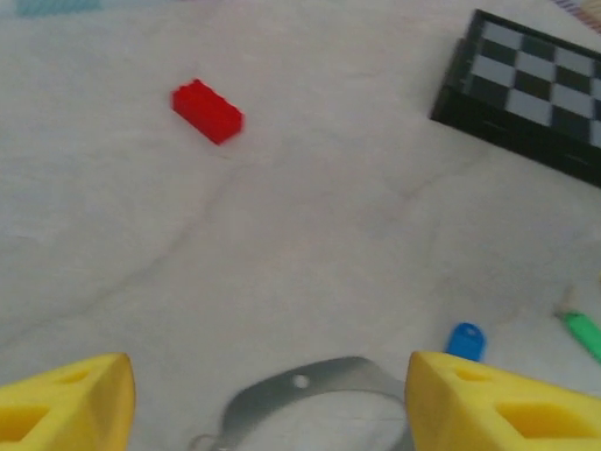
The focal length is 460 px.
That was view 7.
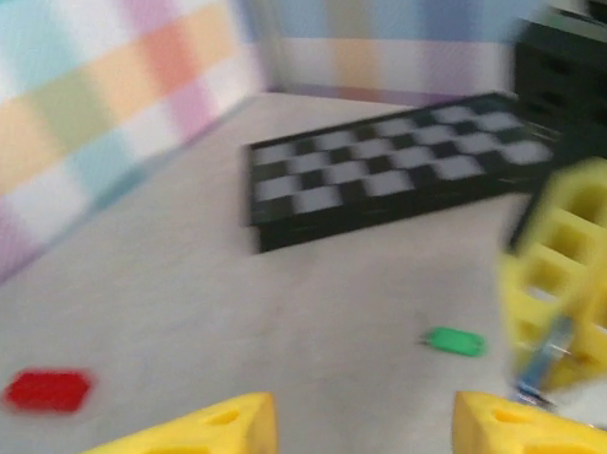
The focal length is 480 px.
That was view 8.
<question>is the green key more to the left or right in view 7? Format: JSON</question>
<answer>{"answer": "right"}</answer>
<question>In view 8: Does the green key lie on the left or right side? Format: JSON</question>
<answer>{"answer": "right"}</answer>
